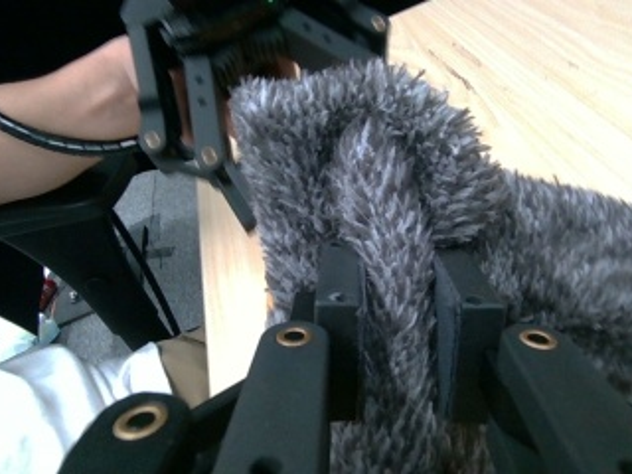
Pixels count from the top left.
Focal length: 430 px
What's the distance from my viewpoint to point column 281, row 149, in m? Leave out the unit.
0.089
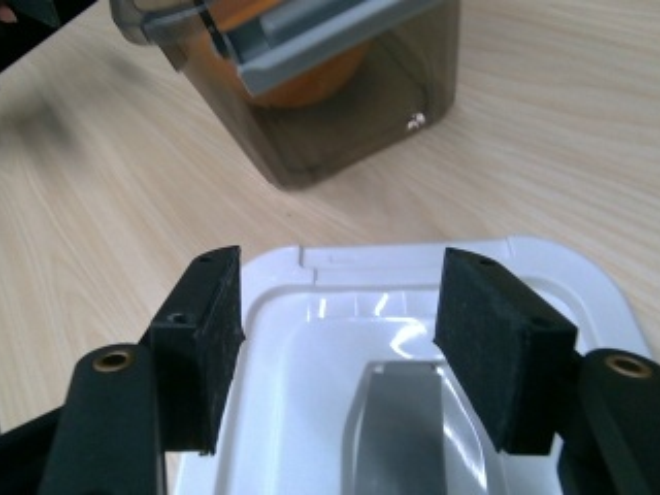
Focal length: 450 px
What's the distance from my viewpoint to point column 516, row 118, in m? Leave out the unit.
0.256
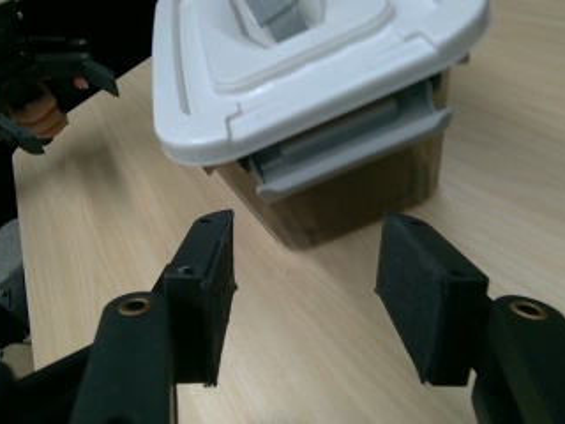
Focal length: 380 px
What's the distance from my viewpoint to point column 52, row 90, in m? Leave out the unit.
0.401
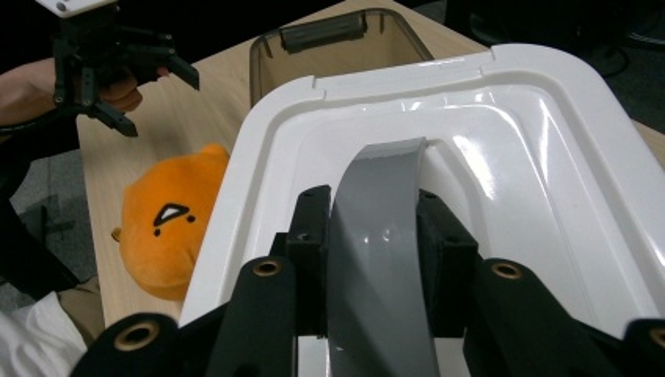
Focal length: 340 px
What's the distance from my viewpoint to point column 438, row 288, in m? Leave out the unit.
0.072
